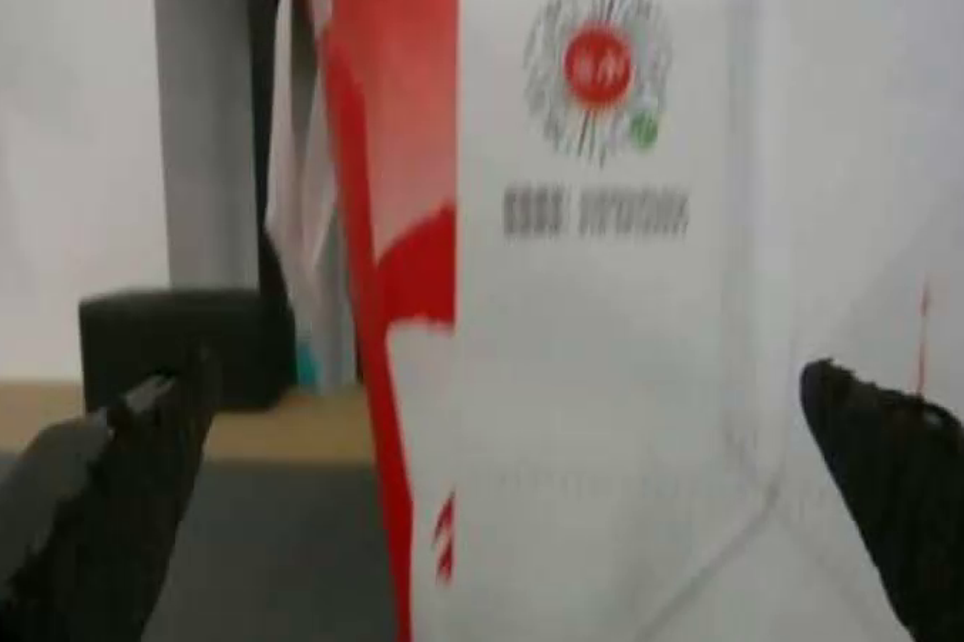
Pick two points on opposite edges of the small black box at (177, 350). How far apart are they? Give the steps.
True size ≈ 22.4 cm
Edges: (81, 350), (294, 350)
Size in the image = 294 - 81 = 213 px
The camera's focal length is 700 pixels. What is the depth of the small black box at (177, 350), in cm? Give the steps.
Distance = focal length × true size / size in the image = 700 × 22.4 / 213 = 73.6 cm
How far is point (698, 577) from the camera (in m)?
0.220
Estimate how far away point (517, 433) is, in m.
0.224
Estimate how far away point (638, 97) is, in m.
0.214
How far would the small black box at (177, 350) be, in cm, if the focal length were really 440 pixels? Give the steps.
Distance = focal length × true size / size in the image = 440 × 22.4 / 213 = 46.3 cm
